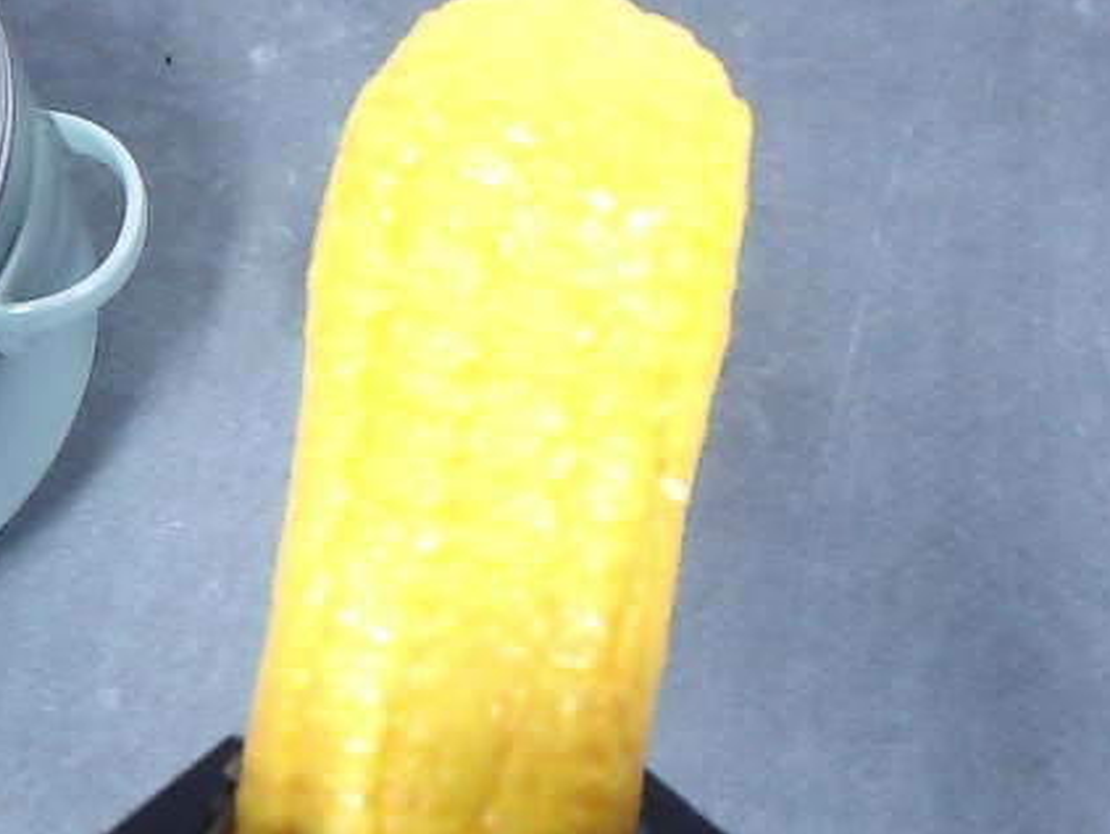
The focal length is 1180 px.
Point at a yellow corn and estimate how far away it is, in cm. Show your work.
Position in the image: (522, 280)
Endpoints: (281, 559), (669, 613)
Apparent span = √((669 - 281)² + (613 - 559)²) = 392 px
Real span ≈ 3.3 cm
Distance = focal length × real span / apparent span = 1180 × 3.3 / 392 = 9.9 cm
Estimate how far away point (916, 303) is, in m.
0.502
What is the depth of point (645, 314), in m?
0.098
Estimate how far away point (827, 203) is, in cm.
51.7
